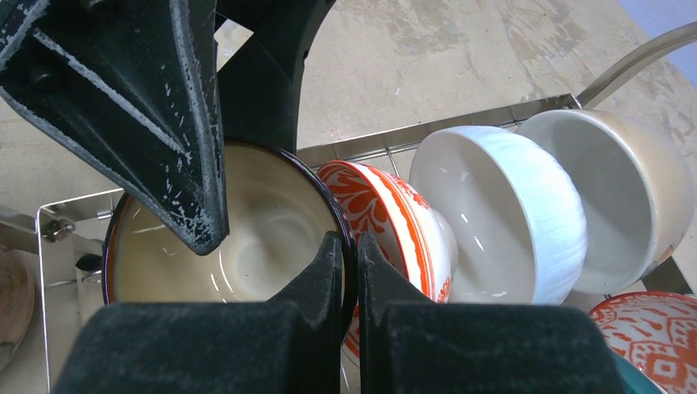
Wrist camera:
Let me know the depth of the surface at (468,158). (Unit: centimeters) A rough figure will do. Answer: Somewhere near 20 centimeters.
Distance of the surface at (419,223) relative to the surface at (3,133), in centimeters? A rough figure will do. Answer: Around 34 centimeters.
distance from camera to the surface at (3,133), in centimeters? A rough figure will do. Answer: 28 centimeters, roughly.
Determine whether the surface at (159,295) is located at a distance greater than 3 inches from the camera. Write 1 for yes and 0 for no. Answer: 1
